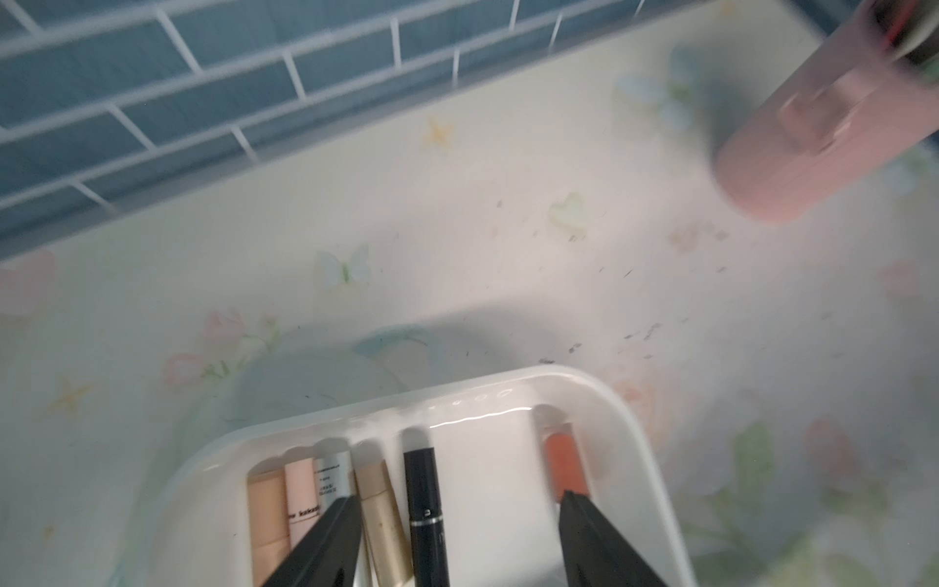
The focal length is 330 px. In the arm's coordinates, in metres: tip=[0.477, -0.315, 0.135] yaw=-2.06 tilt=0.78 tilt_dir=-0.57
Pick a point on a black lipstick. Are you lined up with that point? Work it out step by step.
Black lipstick: at (424, 503)
Spot straight below the gripper: (444, 459)
Error right in the picture ≈ -0.012 m
Error up in the picture ≈ -0.021 m
Picture right, in the arm's axes = (cos(yaw), sin(yaw)) = (cos(-2.06), sin(-2.06)) = (-0.470, -0.883)
Picture up, in the arm's axes = (-sin(yaw), cos(yaw)) = (0.883, -0.470)
Move = error right * picture right + error up * picture up = -0.012 * (-0.470, -0.883) + (-0.021) * (0.883, -0.470) = (-0.013, 0.020) m
New position = tip + move = (0.477, -0.315) + (-0.013, 0.020) = (0.464, -0.295) m
Length of the move = sqrt((-0.013)^2 + 0.020^2) = 0.024 m
Lined up (within 0.02 m)? 0.024 >= 0.02, so no
